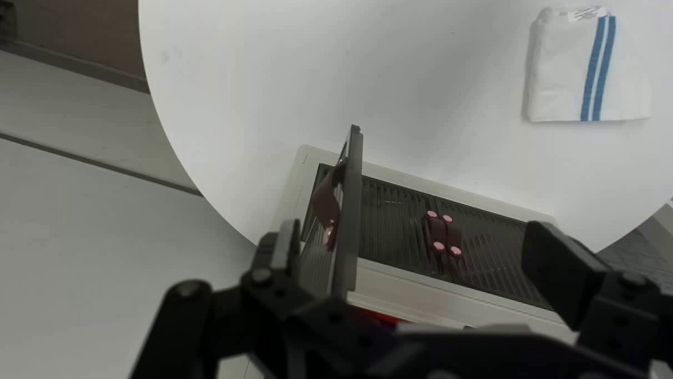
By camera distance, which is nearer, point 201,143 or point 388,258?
point 388,258

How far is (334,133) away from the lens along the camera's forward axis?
697 millimetres

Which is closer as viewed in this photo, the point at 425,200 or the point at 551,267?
the point at 551,267

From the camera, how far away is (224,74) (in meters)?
0.667

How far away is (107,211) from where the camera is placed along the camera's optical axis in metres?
0.922

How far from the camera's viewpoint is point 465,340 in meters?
0.094

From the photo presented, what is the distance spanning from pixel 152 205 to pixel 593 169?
36.22 inches

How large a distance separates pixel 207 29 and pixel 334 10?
201 mm

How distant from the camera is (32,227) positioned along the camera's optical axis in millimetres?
831

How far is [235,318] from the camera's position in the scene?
0.112 meters

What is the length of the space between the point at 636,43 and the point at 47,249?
1057mm

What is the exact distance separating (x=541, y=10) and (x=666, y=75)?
205 mm

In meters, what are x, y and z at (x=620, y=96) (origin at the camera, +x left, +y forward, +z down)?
(-0.397, 0.572, -0.130)

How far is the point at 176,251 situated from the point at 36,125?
0.628 m

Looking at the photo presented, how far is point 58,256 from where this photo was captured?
2.586 ft

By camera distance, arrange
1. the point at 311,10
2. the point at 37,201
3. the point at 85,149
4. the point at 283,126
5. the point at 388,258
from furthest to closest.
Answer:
the point at 85,149 → the point at 37,201 → the point at 283,126 → the point at 311,10 → the point at 388,258

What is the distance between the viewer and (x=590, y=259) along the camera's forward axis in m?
0.127

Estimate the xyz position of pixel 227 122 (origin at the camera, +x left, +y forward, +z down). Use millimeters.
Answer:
(190, 710, -117)

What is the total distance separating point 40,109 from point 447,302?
128.4 centimetres

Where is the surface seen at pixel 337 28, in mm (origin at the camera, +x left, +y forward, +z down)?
(-2, 609, -241)

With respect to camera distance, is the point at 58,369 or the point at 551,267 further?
the point at 58,369

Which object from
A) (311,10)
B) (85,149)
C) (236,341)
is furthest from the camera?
(85,149)

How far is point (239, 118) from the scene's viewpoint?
0.704 metres
